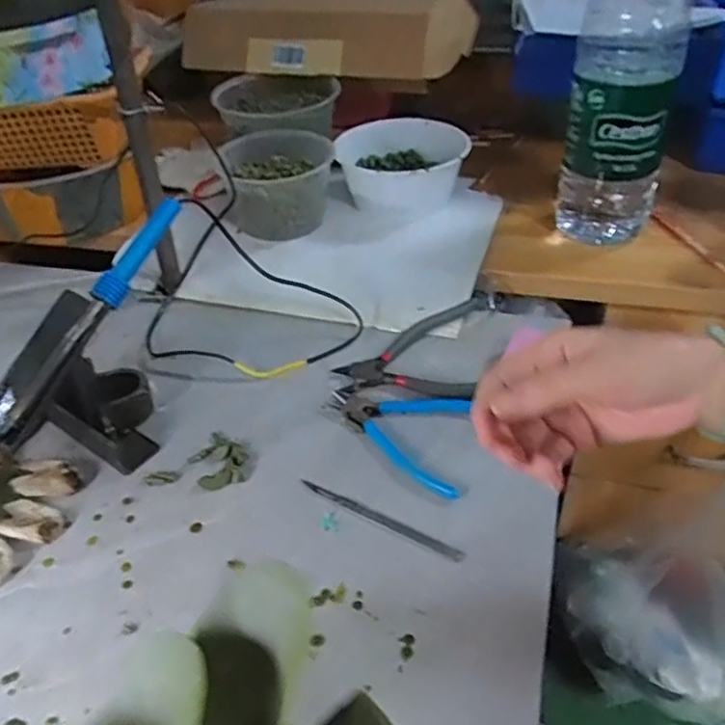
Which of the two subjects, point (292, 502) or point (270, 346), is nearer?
point (292, 502)

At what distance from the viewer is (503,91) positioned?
102.4cm

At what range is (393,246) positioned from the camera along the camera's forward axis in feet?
2.57

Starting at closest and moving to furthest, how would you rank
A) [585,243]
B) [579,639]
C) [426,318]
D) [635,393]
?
[635,393] → [426,318] → [585,243] → [579,639]

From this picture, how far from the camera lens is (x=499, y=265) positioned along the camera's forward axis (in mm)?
769

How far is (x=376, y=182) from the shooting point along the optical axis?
81.3 centimetres

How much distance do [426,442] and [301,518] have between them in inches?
4.86

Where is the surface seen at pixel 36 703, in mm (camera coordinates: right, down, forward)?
(-207, 216, 413)

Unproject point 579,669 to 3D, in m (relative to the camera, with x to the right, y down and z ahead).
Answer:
(0.368, 0.520, 1.103)

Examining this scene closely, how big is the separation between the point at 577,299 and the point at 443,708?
1.562 feet

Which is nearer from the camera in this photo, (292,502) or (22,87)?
(292,502)

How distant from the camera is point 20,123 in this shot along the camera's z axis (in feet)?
2.50

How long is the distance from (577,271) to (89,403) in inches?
20.39

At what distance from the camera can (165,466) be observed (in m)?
0.55

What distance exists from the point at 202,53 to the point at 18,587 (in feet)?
2.67

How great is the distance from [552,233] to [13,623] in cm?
67.9

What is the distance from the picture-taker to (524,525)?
46.5 cm

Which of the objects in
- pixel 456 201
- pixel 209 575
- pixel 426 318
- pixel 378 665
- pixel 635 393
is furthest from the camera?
pixel 456 201

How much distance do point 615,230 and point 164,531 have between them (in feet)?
2.06

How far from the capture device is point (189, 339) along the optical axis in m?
0.70

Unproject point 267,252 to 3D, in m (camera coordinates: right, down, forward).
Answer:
(-0.116, -0.135, 0.794)

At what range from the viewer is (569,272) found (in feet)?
2.37

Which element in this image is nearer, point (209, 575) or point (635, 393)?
point (635, 393)
